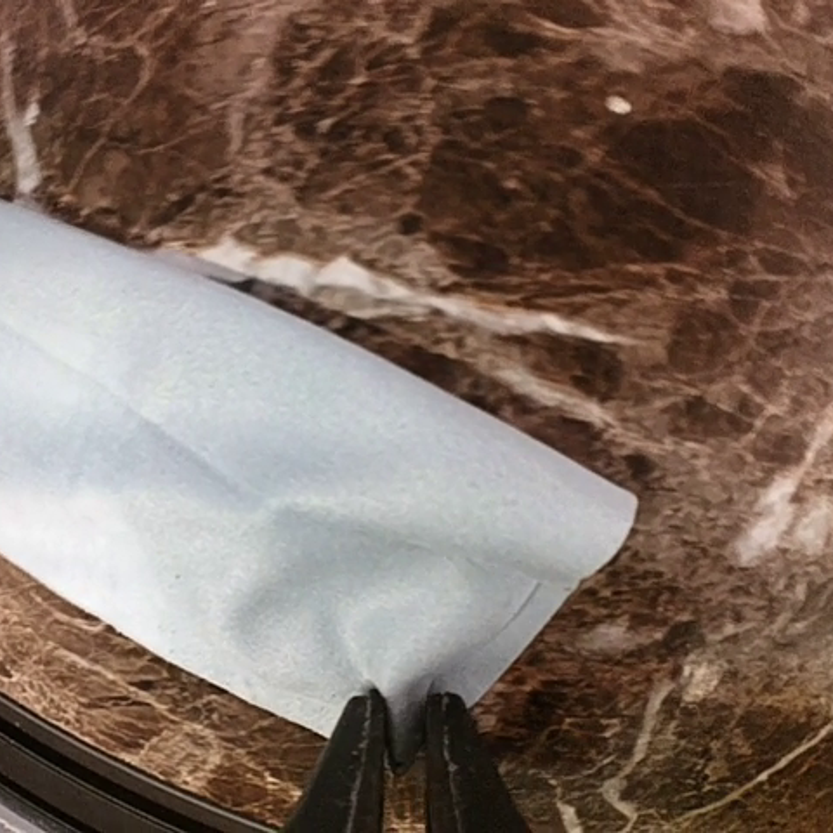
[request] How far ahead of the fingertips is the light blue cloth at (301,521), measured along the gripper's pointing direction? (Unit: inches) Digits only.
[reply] 0.5
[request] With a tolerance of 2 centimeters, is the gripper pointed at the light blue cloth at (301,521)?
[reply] nope
